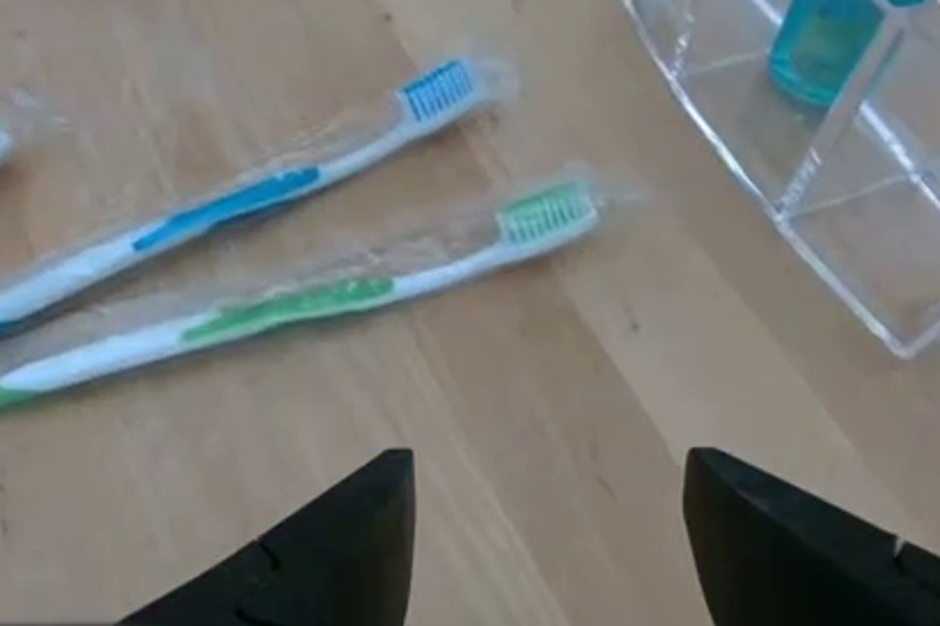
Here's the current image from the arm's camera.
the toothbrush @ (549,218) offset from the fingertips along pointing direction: 13 centimeters
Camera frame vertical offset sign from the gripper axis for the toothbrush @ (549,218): up
